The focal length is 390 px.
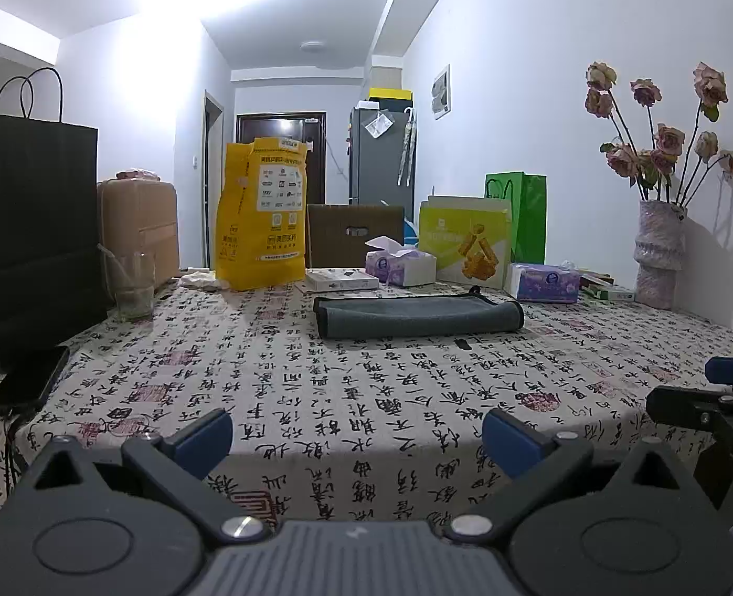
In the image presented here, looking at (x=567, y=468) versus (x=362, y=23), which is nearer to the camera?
(x=567, y=468)

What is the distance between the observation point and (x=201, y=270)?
92.2 cm

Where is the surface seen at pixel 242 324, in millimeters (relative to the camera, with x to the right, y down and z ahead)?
(-181, 38, 551)

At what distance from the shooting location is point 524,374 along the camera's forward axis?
1.301 ft

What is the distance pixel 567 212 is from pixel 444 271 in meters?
0.688

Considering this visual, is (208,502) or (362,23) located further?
(362,23)

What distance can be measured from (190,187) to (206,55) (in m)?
1.468

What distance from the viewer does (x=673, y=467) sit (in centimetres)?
6.3

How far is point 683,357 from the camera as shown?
0.426 m

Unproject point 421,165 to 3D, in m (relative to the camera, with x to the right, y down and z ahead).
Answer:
(0.471, -1.134, 3.193)

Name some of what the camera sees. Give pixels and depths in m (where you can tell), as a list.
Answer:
- flower vase [660,261]: 0.680 m
- black paper bag [20,229]
- grey towel [418,317]: 0.512 m
- green bag [523,219]: 0.852 m
- patterned tablecloth [361,387]: 0.369 m
- yellow bag [264,227]: 0.748 m

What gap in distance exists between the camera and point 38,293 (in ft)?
1.272

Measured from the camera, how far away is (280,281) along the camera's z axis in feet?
2.674

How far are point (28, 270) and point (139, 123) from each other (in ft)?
9.506

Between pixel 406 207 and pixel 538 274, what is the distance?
2.889 metres

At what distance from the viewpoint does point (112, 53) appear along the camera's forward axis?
7.635ft

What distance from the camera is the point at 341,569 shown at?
1.85 inches
